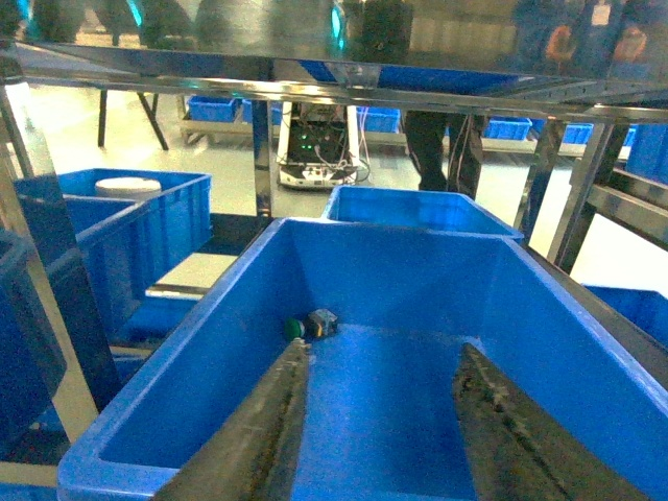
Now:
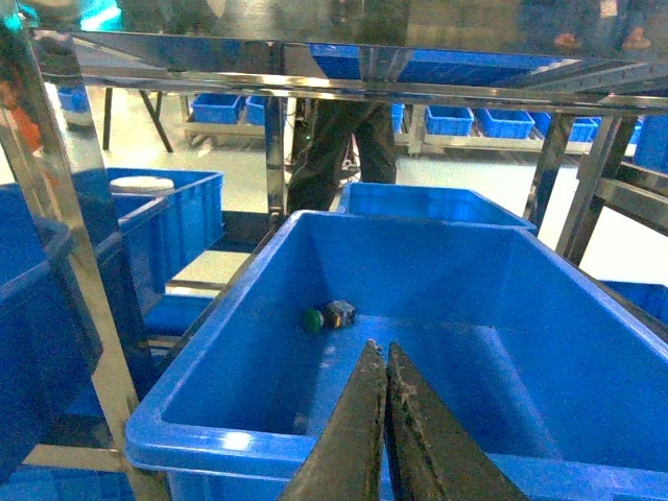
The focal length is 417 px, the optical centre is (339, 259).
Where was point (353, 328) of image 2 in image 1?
[335, 338]
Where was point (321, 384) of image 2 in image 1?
hidden
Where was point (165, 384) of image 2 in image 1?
[111, 414]
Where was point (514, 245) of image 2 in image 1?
[499, 256]
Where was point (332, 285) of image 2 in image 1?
[315, 293]
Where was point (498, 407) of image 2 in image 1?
hidden
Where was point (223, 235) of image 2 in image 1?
[212, 237]
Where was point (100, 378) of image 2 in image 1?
[61, 396]
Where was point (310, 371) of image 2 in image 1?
hidden
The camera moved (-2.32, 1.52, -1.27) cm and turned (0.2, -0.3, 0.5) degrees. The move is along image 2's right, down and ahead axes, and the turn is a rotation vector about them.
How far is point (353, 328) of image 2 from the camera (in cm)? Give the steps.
In image 1: (335, 338)
Lens distortion: small
Without the rotation = (335, 338) rotated by (-0.2, 0.3, -0.5) degrees = (338, 340)
Parallax in x = 338 - 353 = -15 px
Pixels from centre = 338 - 339 = -1 px
Depth = (focal length · move right - pixels from centre · move ahead) / parallax = (417 · (-2.32) - (-1) · (-1.27)) / (-15) = (-967.44 - 1.27) / (-15) = -968.71 / (-15) = 64.6 cm
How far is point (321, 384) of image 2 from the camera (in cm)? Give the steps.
In image 1: hidden, so can't triangulate
Depth ≈ 52.9 cm
